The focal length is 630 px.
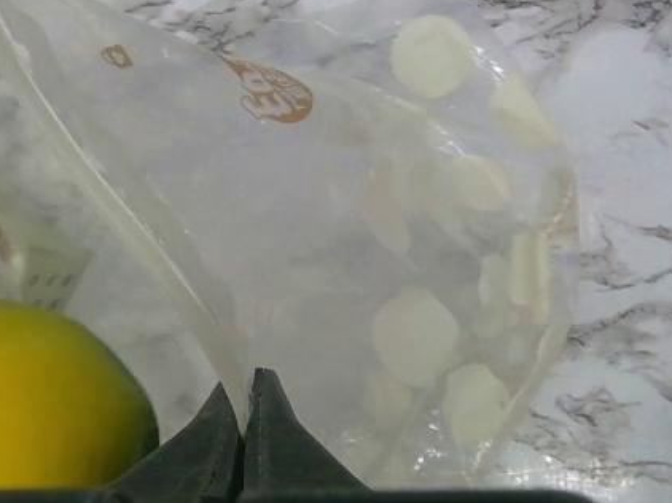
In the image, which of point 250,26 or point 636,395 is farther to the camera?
point 250,26

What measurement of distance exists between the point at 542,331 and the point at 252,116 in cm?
17.3

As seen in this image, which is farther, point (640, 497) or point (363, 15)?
point (363, 15)

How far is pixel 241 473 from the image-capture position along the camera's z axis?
86 millimetres

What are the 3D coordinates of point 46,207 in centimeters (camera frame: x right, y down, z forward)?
(-15.0, -2.3, 31.5)

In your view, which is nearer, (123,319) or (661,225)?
(661,225)

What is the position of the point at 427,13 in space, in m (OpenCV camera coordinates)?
(0.045, -0.119, 0.330)

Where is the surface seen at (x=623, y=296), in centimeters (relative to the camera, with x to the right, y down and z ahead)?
(13.4, 2.2, 30.5)

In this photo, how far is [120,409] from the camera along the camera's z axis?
11.3 centimetres

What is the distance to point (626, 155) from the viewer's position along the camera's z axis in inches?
12.24

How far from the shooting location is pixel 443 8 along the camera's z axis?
1.080ft

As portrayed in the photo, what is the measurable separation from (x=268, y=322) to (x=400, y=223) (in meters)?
0.08

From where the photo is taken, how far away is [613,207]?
309 mm

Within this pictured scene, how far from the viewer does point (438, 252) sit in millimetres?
311

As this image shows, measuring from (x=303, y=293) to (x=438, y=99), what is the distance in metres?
0.12

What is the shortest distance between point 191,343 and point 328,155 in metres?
0.12

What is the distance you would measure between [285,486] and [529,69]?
288mm

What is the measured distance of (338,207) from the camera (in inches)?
12.08

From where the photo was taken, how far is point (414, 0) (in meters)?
0.33

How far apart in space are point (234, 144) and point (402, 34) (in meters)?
0.10

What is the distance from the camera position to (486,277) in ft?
1.02
